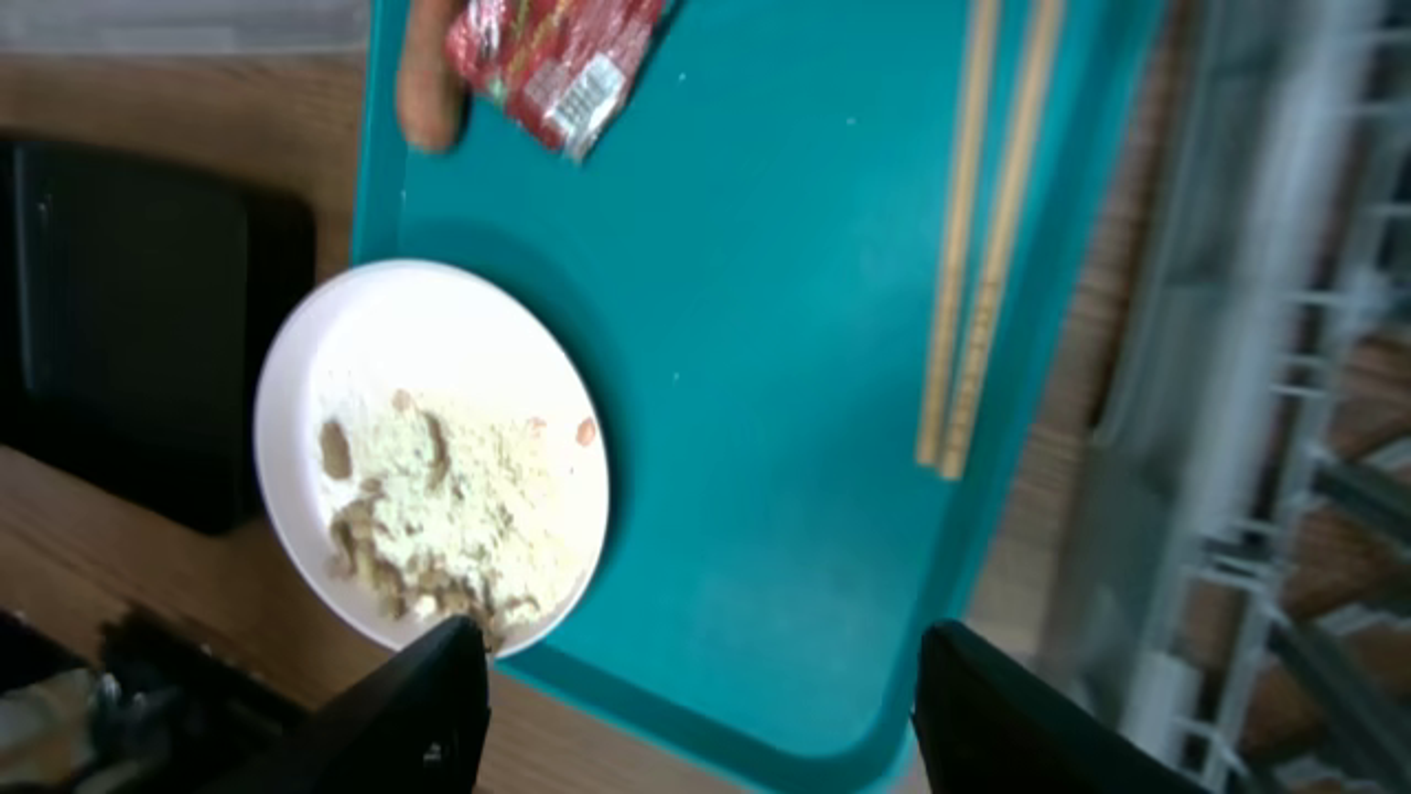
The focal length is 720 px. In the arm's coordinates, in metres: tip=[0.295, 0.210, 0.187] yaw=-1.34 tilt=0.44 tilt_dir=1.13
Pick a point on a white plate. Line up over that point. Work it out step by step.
White plate: pixel (408, 327)
Spot straight below the gripper: (874, 410)
Error right in the image ~ -0.214 m
Error up in the image ~ 0.026 m
Image right, in the arm's axes = (cos(yaw), sin(yaw)) = (cos(-1.34), sin(-1.34)) = (0.229, -0.973)
Image up, in the arm's axes = (-sin(yaw), cos(yaw)) = (0.973, 0.229)
Move = error right * image right + error up * image up = -0.214 * (0.229, -0.973) + 0.026 * (0.973, 0.229) = (-0.024, 0.214) m
Goal = tip + move = (0.295, 0.210) + (-0.024, 0.214) = (0.271, 0.424) m
Length of the move = sqrt((-0.024)**2 + 0.214**2) = 0.215 m
Already lined up (within 0.02 m)? 0.215 >= 0.02, so no
